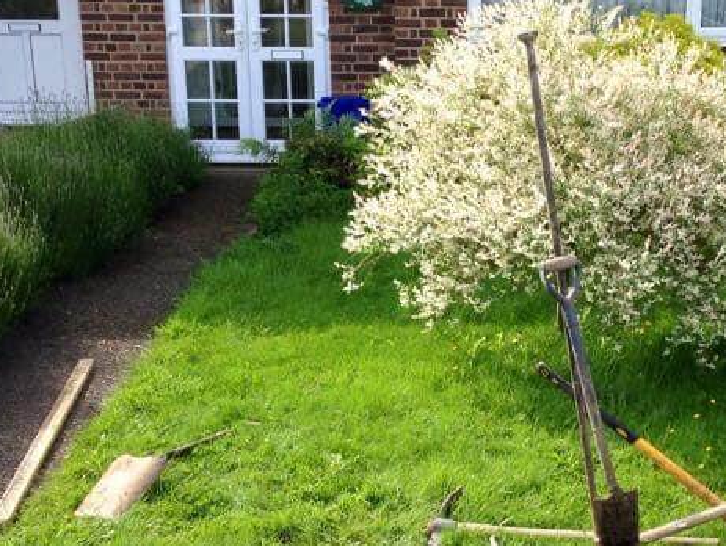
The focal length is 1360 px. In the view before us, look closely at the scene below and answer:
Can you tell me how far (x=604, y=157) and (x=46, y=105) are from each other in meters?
8.19

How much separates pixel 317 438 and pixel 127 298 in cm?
297

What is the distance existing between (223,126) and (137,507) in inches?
324

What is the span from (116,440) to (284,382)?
1035 millimetres

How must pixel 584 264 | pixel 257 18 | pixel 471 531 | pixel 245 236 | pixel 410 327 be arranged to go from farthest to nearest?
pixel 257 18
pixel 245 236
pixel 410 327
pixel 584 264
pixel 471 531

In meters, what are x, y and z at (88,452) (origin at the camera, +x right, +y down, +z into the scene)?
(-1.24, 0.82, 6.28)

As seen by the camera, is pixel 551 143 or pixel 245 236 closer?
pixel 551 143

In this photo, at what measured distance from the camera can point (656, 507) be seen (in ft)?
18.2

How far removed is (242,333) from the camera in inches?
313

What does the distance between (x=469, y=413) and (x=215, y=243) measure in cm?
416

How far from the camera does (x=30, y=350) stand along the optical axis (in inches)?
311

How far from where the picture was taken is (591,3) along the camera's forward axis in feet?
39.9

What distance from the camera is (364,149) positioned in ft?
35.9

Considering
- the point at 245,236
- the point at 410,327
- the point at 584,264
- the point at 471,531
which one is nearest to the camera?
the point at 471,531

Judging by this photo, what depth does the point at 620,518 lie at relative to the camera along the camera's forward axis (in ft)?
15.6

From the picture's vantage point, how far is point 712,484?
572 centimetres

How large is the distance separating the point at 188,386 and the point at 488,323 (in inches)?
71.3

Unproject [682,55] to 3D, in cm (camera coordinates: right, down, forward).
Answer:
(199, -136, 842)

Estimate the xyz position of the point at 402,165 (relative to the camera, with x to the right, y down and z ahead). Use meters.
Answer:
(0.22, -0.58, 7.48)

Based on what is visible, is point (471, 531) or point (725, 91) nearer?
point (471, 531)

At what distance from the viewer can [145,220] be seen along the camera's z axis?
10.6 meters

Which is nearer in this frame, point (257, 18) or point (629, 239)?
point (629, 239)

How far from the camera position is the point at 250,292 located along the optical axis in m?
8.78
